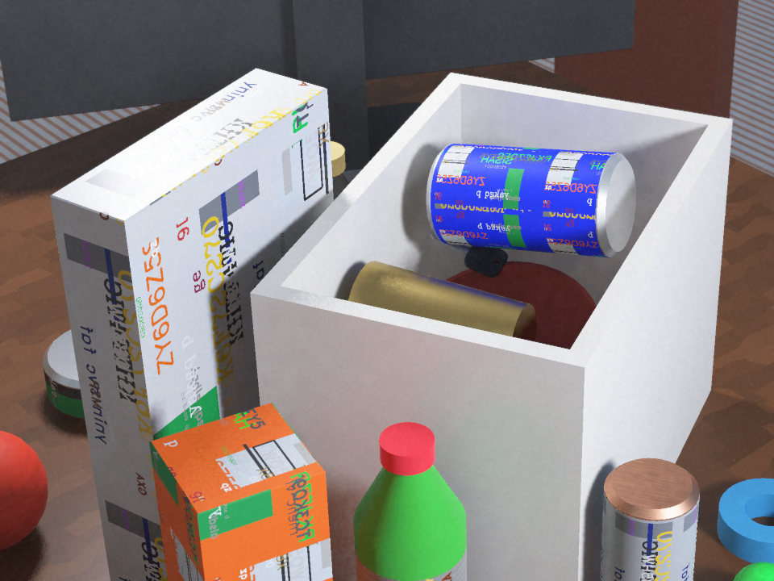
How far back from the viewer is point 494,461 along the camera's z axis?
1.01 m

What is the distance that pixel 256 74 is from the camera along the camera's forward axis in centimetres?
110.3

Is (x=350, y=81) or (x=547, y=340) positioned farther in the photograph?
(x=350, y=81)

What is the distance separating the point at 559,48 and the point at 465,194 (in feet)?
1.54

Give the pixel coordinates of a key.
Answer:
[480,257]

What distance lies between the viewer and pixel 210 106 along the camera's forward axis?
106.9 centimetres

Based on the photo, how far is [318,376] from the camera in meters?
1.03

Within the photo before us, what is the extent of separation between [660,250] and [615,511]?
6.44 inches

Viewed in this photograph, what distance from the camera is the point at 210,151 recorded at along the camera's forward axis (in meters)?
1.02

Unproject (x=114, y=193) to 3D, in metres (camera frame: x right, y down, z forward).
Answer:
(-0.151, -0.054, 0.985)

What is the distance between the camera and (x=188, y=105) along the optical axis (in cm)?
170.0

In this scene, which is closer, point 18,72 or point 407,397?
point 407,397

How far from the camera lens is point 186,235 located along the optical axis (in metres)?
1.01

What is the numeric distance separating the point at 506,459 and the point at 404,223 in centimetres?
23.6

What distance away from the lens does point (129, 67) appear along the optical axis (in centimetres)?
149.9

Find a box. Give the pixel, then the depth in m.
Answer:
(181, 281), 1.018 m

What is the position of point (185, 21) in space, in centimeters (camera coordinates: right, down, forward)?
(-16.8, -22.4, 148.7)

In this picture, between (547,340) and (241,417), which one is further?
(547,340)

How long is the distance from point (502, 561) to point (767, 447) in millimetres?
277
